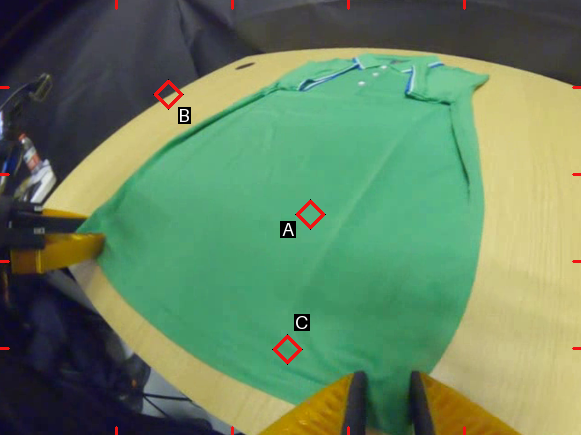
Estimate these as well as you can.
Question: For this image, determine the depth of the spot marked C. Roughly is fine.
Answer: 15 centimetres.

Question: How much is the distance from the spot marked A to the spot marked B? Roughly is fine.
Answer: 97 centimetres.

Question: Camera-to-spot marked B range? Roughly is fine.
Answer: 89 centimetres.

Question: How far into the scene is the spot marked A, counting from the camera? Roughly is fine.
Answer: 22 centimetres.

